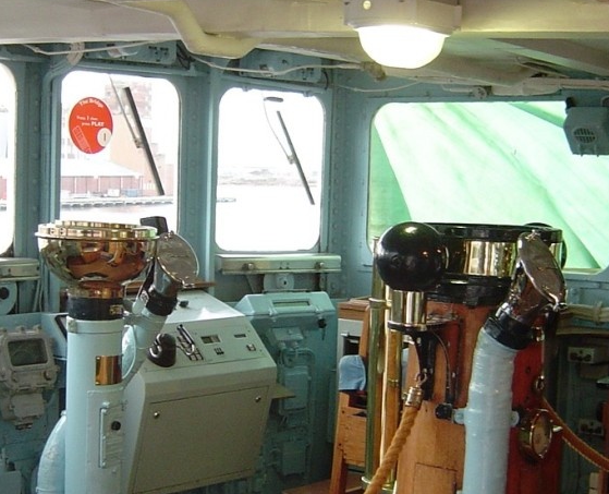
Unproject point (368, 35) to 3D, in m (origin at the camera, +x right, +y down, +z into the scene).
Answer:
(0.20, -0.65, 3.73)

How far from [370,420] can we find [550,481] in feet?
3.61

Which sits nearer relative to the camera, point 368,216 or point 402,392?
point 402,392

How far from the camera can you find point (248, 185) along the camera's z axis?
6.83m

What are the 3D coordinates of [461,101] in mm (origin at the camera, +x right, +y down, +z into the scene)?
(881, -813, 6813)

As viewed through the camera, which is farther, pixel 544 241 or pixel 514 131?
pixel 514 131

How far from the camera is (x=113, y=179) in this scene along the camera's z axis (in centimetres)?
607

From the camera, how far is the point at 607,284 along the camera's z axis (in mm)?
6278

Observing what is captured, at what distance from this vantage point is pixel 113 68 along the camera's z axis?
5.83m

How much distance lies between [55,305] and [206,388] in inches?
32.9

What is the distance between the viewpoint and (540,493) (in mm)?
3886

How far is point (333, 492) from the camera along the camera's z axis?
17.9ft

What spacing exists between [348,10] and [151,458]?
265cm

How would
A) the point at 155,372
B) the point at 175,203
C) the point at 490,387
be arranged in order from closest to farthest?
the point at 490,387
the point at 155,372
the point at 175,203

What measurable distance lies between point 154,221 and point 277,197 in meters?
2.06

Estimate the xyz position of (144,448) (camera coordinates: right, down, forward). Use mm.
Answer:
(-739, 930, 5426)

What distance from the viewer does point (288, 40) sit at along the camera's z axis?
445 cm

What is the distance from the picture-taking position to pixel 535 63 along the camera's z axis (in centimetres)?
597

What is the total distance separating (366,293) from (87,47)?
2540 mm

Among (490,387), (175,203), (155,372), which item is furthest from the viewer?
(175,203)

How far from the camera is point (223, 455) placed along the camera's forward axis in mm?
5881

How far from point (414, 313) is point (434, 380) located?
0.80ft

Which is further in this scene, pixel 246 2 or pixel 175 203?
pixel 175 203
